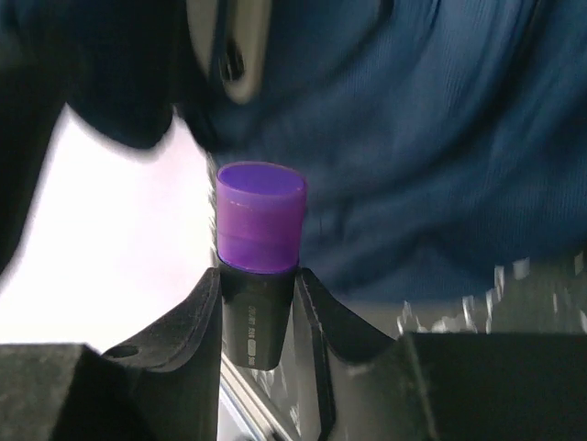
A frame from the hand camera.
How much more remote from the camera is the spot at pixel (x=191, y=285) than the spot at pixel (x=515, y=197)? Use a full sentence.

The spot at pixel (x=191, y=285) sits deeper in the scene than the spot at pixel (x=515, y=197), by 18.0 inches.

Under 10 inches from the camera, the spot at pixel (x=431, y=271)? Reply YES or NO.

YES

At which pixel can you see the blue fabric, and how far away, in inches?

(x=447, y=138), 5.0 inches

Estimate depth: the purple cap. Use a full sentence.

The camera's distance to the purple cap comes out to 4.4 inches.

